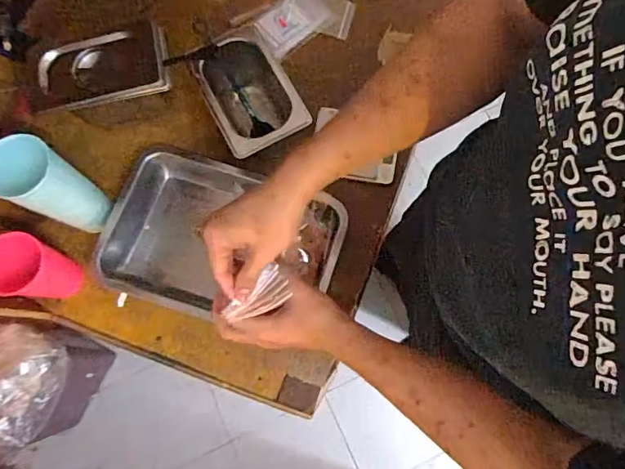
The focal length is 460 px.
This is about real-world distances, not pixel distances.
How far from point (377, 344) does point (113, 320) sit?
0.382 meters

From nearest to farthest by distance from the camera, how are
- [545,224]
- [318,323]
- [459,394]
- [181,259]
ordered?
[545,224] → [459,394] → [318,323] → [181,259]

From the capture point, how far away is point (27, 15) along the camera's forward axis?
0.789 metres

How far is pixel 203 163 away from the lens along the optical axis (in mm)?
669

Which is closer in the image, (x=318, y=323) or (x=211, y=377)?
(x=318, y=323)

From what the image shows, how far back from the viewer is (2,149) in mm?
537

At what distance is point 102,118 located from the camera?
2.358 ft

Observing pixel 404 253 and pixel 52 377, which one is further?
pixel 52 377

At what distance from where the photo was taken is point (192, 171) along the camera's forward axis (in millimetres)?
675

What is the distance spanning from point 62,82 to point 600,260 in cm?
67.8

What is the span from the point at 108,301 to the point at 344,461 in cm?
97.5

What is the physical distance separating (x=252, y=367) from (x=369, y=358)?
9.20 inches

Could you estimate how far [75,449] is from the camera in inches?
56.48

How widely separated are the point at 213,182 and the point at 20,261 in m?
0.252

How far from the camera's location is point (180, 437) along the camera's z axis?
1.620 m

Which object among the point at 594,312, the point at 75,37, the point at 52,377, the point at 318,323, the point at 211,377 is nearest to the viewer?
the point at 594,312

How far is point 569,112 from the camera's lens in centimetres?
23.4

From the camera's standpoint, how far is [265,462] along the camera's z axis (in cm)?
162.5

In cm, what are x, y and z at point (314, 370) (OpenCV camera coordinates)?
(0.4, 18.6, 63.2)

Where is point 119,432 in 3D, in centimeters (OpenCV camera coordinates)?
(-61.9, 64.1, 154.9)

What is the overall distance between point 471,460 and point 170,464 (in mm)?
1418

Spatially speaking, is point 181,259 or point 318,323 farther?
point 181,259

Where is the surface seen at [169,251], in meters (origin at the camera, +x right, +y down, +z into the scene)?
(-0.208, 0.025, 0.697)
